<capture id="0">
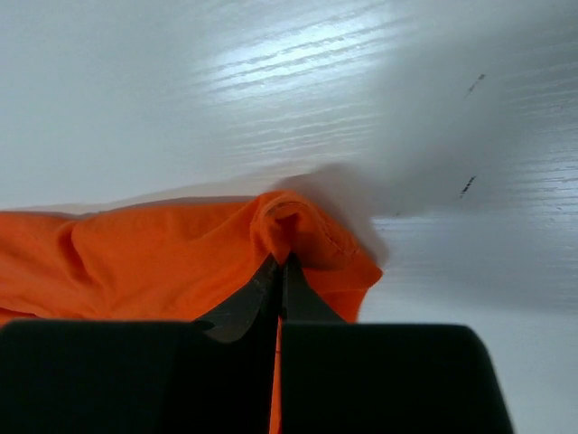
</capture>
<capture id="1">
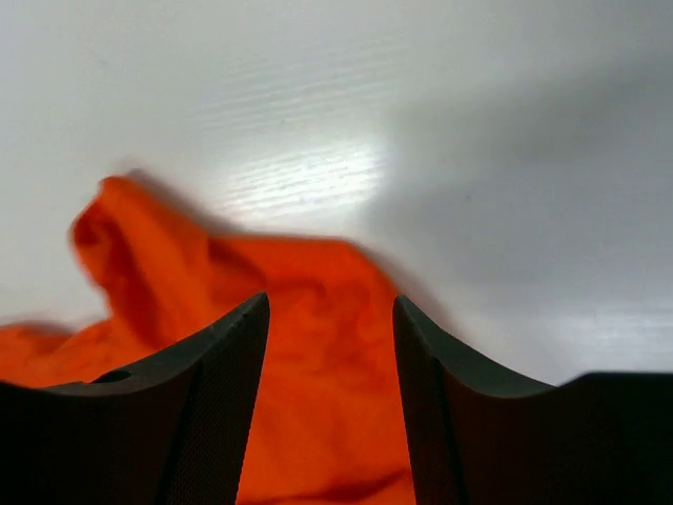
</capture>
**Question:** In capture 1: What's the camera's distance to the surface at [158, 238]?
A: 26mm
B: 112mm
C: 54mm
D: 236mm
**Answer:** D

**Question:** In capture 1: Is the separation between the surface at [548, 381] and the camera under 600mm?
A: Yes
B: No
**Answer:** A

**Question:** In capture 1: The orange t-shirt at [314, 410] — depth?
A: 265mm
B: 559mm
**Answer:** A

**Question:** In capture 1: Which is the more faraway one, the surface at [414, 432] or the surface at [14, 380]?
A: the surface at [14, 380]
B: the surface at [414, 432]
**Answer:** A

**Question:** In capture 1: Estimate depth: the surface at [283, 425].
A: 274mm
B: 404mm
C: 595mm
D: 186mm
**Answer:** A

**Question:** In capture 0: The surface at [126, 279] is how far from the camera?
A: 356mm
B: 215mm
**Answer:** B

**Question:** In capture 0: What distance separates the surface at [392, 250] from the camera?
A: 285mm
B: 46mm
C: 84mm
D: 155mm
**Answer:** D

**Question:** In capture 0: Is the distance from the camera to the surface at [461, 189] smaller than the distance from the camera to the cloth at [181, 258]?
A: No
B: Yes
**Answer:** B

